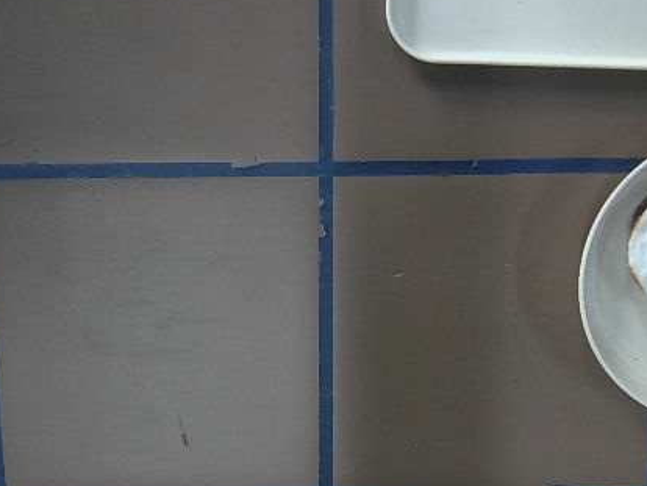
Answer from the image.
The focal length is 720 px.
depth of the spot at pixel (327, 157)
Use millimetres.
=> The spot at pixel (327, 157) sits about 492 mm away.
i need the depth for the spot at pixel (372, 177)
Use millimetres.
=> Depth: 494 mm.
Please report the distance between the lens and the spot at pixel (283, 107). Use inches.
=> Somewhere near 19.2 in.
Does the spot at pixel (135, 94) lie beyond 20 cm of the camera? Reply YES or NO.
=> YES
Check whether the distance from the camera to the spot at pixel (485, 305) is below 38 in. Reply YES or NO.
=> YES
